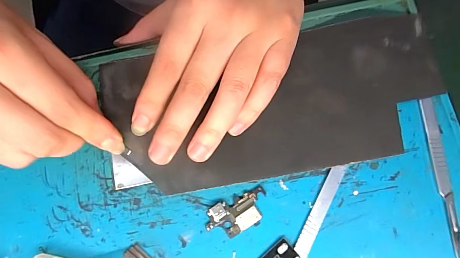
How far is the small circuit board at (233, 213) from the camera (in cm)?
19.7
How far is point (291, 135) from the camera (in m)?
0.207
